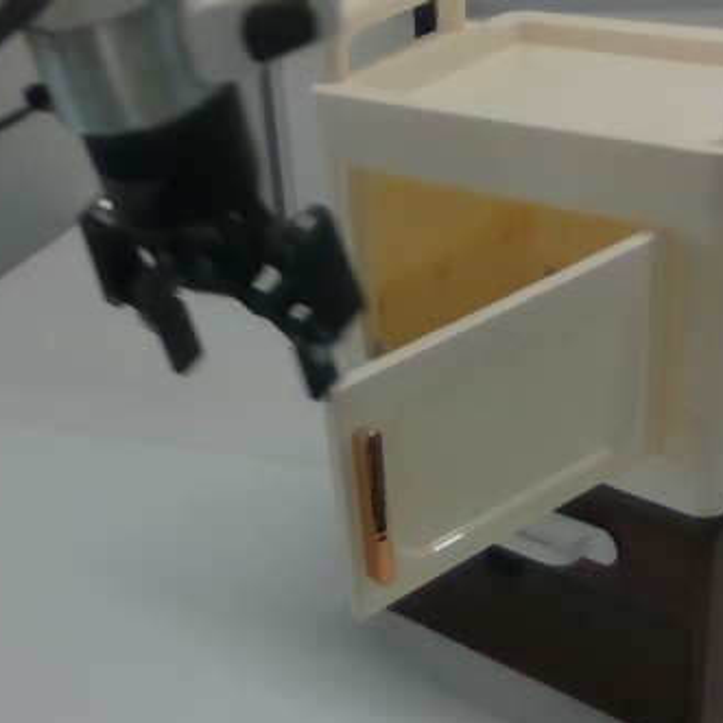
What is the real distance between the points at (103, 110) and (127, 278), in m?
0.156
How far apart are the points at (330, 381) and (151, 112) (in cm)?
16.6
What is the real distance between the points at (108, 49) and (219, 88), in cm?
7.2
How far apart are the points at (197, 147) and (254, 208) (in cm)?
4.5
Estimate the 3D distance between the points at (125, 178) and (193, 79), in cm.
5.6
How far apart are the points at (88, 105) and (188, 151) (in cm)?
4.8
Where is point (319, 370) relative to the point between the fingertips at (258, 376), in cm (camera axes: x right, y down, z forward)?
3.0, 0.2, -4.4
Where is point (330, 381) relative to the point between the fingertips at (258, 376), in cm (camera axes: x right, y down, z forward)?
3.5, 0.7, -4.3
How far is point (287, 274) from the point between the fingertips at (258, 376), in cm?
7.3
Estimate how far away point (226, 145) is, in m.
0.584
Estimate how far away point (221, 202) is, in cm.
59.4
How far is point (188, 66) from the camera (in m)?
0.547
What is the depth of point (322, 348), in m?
0.642
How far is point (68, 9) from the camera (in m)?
0.523
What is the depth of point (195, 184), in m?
0.584
